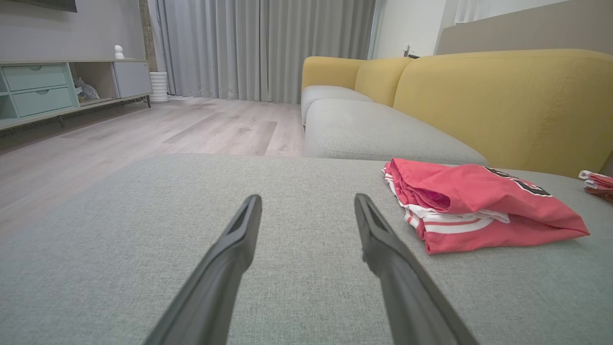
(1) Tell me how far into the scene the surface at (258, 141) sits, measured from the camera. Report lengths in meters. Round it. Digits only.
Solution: 1.8
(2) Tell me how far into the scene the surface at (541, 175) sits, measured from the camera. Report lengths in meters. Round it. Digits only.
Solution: 0.5
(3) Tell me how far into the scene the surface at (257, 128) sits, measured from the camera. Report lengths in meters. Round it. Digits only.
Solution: 2.1
